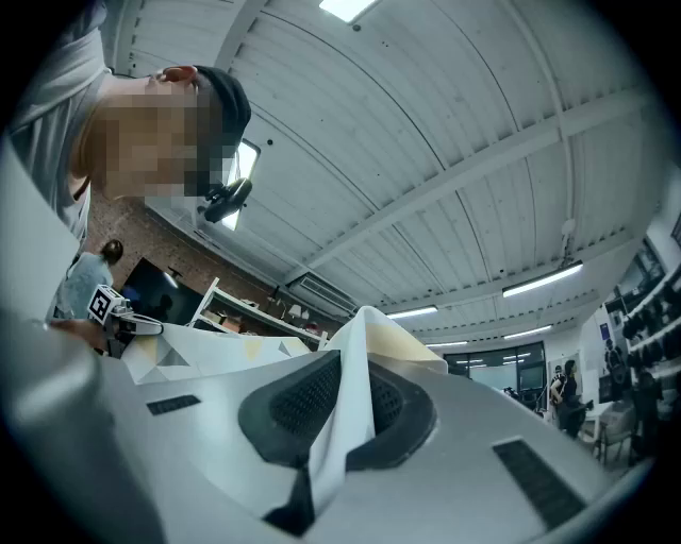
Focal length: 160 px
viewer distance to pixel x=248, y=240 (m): 2.73
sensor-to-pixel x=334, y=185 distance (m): 1.57
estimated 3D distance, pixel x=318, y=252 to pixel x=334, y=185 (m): 1.16
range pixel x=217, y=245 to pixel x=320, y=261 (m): 2.13
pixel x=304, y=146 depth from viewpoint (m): 1.28
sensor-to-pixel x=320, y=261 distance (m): 2.40
